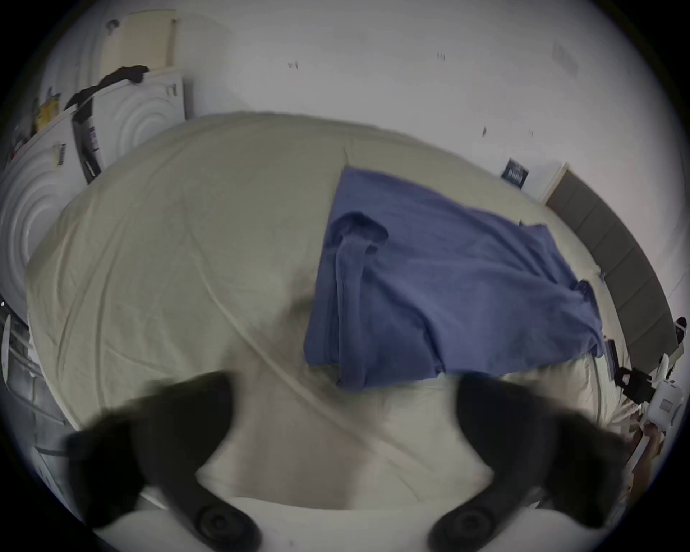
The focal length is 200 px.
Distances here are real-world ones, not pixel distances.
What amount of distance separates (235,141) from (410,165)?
381mm

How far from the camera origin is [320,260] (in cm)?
19.1

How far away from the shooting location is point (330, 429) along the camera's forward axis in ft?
0.37

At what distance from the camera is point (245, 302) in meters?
0.15

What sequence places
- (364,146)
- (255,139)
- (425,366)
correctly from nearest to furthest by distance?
1. (425,366)
2. (255,139)
3. (364,146)

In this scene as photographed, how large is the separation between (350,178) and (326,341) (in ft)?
0.79

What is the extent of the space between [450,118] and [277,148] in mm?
897

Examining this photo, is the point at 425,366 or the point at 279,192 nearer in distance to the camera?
the point at 425,366

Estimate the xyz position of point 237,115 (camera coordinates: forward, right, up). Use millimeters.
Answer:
(475, -359, 534)

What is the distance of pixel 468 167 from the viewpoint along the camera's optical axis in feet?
1.75

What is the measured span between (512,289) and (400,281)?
0.16 m

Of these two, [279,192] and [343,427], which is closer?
[343,427]

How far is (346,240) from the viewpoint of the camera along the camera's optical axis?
0.20 metres

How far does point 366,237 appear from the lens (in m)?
0.21

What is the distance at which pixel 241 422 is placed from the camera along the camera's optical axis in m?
0.10

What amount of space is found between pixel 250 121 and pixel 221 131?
0.358 feet

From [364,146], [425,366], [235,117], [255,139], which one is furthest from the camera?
[235,117]

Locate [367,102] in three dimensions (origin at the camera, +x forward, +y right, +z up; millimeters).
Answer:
(713, 102, 804)

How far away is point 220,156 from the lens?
0.29m

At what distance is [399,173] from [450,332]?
0.30 metres

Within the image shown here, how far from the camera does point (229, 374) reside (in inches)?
4.68

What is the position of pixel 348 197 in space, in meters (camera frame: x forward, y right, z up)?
(0.256, 0.004, 0.105)

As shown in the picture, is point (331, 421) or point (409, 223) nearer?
point (331, 421)
